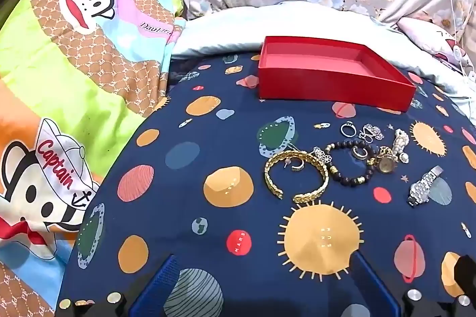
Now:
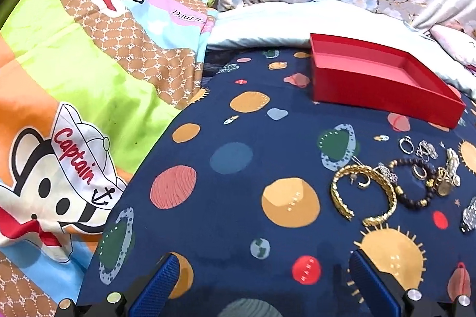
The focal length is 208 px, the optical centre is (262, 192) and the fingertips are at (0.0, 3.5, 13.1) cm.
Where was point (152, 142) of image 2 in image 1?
[120, 149]
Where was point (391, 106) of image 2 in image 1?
[337, 96]
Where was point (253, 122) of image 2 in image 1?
[203, 123]
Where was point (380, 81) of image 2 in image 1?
[324, 74]
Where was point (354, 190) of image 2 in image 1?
[287, 173]
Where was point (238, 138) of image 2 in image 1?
[189, 138]
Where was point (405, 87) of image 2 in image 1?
[351, 77]
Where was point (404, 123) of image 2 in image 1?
[349, 110]
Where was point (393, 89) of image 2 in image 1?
[338, 80]
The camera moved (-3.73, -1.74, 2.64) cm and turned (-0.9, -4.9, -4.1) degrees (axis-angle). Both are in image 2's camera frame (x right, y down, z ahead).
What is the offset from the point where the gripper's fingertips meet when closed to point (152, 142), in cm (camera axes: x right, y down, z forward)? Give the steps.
Same point in image 1: (120, 149)
Lens distortion: too large to triangulate
Depth ≈ 28.4 cm
Right of the camera ≈ -17.2 cm
Down from the camera ≈ -7.7 cm
Offset = (right, down, depth) - fingertips = (-17.2, -7.7, 28.4) - (0.0, 3.5, 13.1) = (-17.2, -11.2, 15.3) cm
If I closed now, would that point be between the fingertips? no
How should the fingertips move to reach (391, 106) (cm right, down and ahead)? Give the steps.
Same point in image 1: (337, 96)
Lens distortion: too large to triangulate
Depth ≈ 22.1 cm
Right of the camera ≈ 17.3 cm
Down from the camera ≈ -11.5 cm
Offset = (right, down, depth) - fingertips = (17.3, -11.5, 22.1) - (0.0, 3.5, 13.1) = (17.3, -15.0, 9.0) cm
If I closed now, would that point be between the fingertips? no
